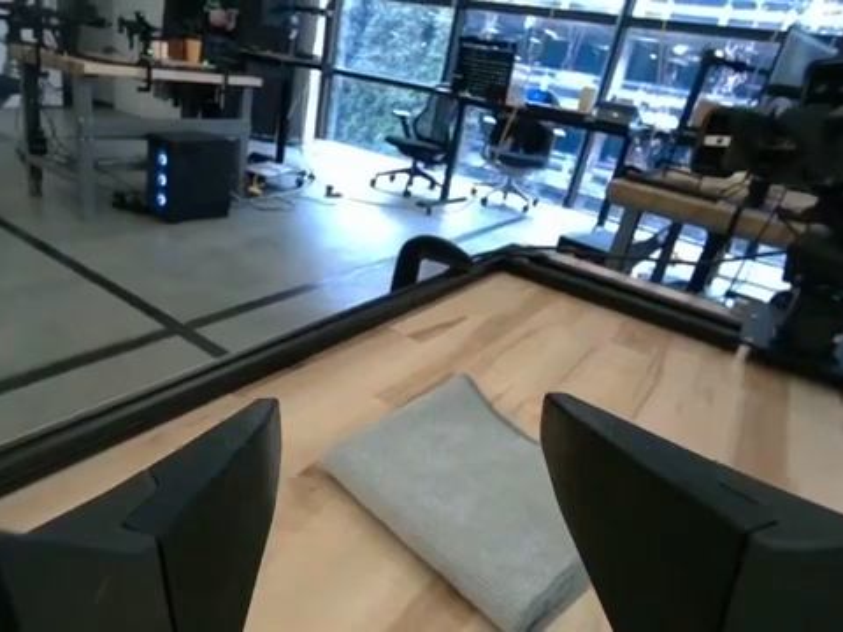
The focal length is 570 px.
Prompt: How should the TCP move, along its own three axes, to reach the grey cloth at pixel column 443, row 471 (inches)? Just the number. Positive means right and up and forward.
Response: [1.7, -6.2, 8.3]

